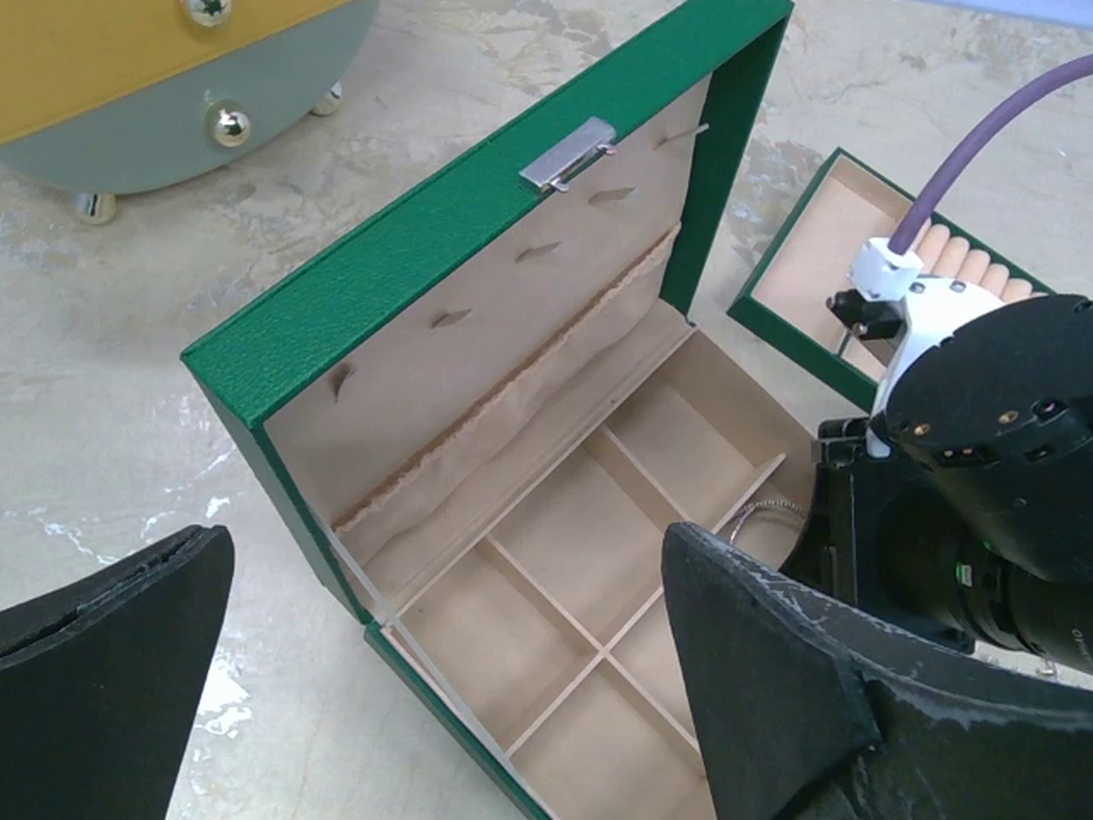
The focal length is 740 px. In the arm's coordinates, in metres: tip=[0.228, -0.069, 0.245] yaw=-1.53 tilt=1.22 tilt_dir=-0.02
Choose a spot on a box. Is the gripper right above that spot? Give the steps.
Box: pixel (489, 414)
Where the gripper would land: (399, 629)
Gap right in the picture ≈ 0.034 m
Gap up in the picture ≈ 0.087 m
Picture right, in the arm's axes = (cos(yaw), sin(yaw)) = (cos(-1.53), sin(-1.53)) = (0.041, -0.999)
Picture up, in the arm's axes = (-sin(yaw), cos(yaw)) = (0.999, 0.041)
Move = gap right × picture right + gap up × picture up = 0.034 × (0.041, -0.999) + 0.087 × (0.999, 0.041) = (0.088, -0.030) m
Target = tip + move = (0.228, -0.069) + (0.088, -0.030) = (0.316, -0.099) m
Distance to move = √(0.088² + (-0.030)²) = 0.093 m
Lined up (within 0.02 m)? 0.093 ≥ 0.02, so no
